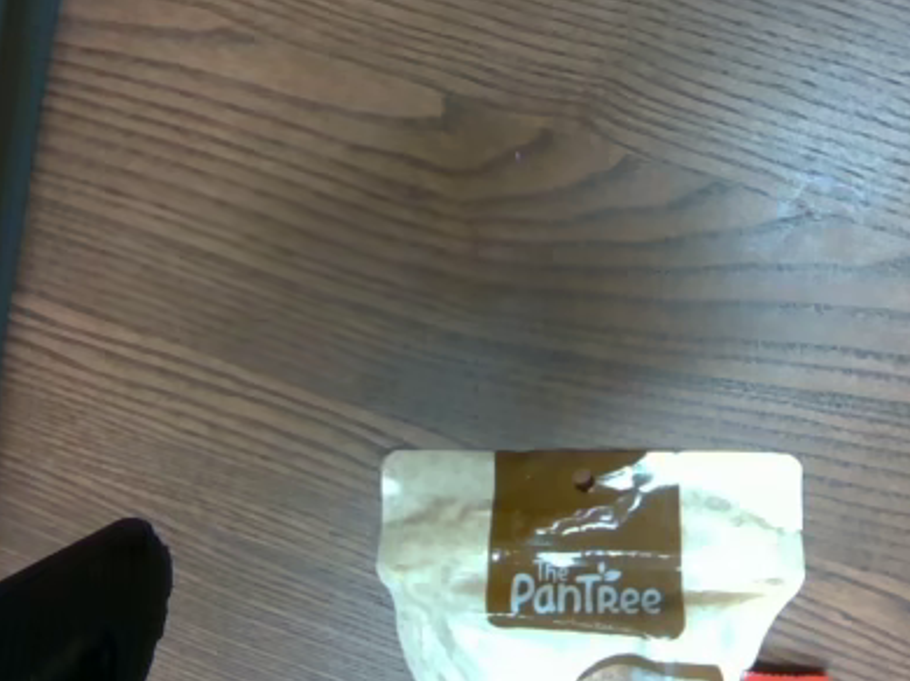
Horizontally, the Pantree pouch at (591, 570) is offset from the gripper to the right.
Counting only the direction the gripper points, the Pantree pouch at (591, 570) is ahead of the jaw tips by 13 centimeters.
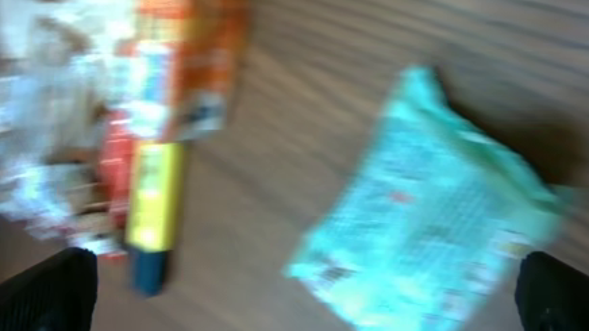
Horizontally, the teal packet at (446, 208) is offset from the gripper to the right.
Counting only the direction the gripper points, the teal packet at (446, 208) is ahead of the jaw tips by 7 centimeters.
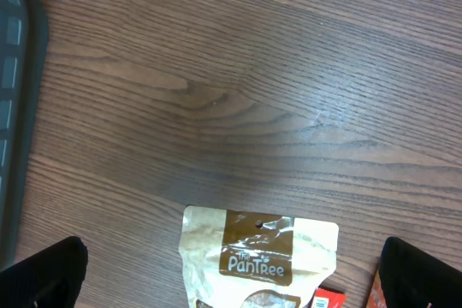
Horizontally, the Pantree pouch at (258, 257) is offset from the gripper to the right.
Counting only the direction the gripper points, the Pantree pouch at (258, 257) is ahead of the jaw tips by 13 centimeters.
